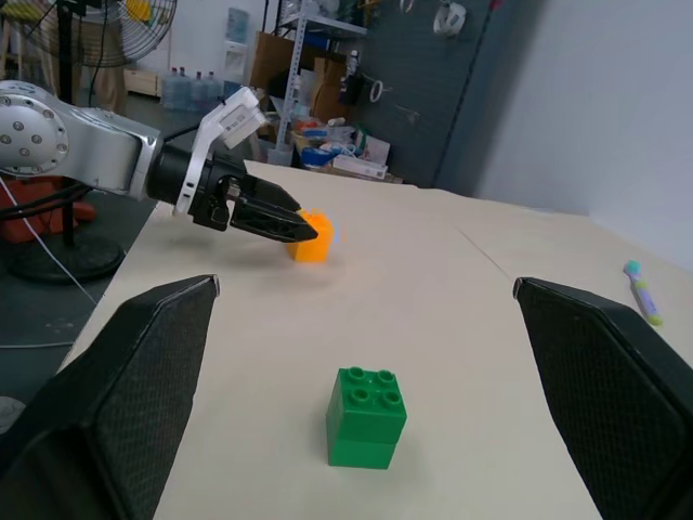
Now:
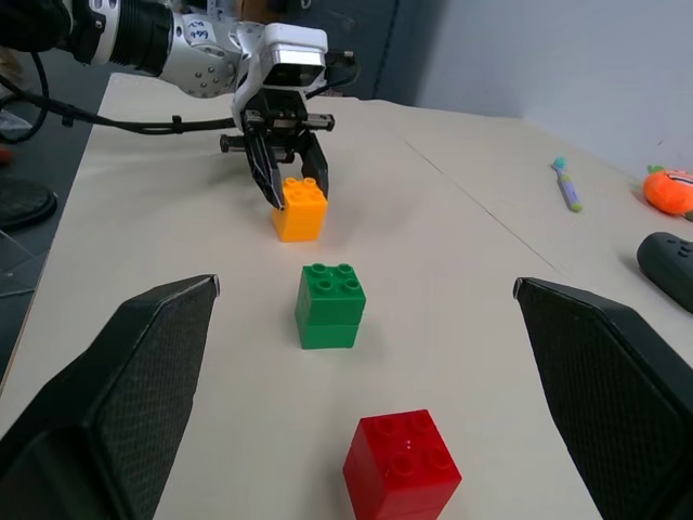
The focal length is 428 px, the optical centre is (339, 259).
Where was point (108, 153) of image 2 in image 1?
[168, 225]
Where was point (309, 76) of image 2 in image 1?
moved
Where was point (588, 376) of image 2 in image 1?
on the gripper
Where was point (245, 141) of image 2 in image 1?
moved
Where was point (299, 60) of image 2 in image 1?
moved
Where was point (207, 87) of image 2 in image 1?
moved
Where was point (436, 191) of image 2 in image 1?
[494, 288]
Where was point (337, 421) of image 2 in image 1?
out of view
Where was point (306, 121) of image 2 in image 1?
moved
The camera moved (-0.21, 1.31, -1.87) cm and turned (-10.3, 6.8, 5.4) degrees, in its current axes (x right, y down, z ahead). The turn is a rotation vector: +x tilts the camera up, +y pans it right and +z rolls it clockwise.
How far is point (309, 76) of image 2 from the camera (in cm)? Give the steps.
Match in image 1: it moved, so can't triangulate
Estimated depth: about 32.2 cm
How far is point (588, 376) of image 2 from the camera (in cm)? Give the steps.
Match in image 1: it moves with the camera, so can't triangulate
Estimated depth: about 7.2 cm
